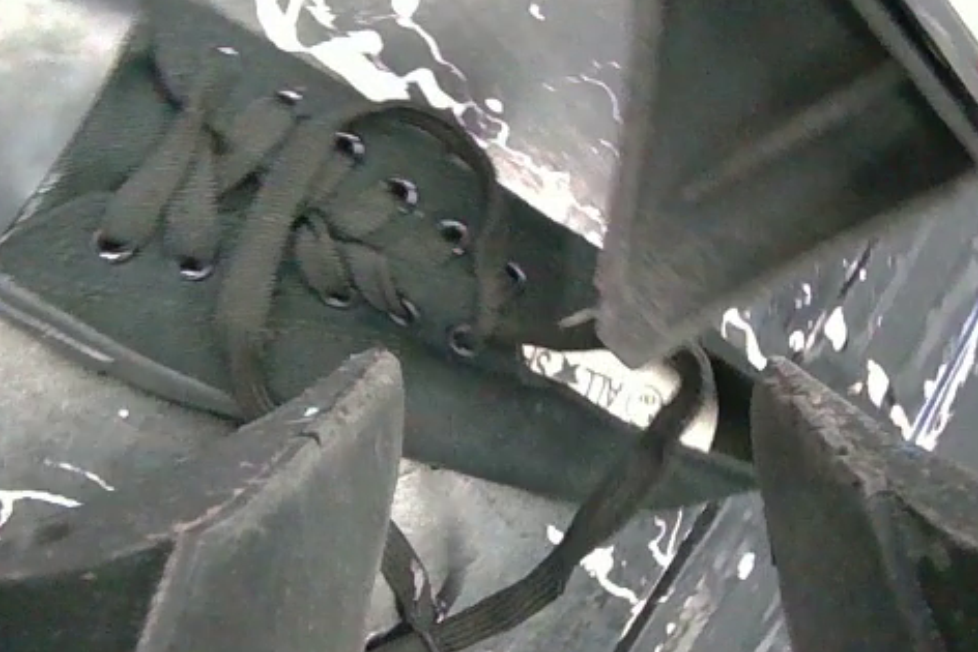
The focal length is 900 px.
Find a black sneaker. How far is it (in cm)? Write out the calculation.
Location: (233, 226)
Edge pixels: (142, 386), (417, 106)
Size in the image = √((417 − 142)² + (386 − 106)²) = 392 px
Real size ≈ 9.1 cm
Depth = focal length × real size ÷ size in the image = 900 × 9.1 ÷ 392 = 20.9 cm
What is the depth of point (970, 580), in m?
0.06
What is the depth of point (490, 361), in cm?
21.9
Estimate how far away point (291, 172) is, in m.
0.20
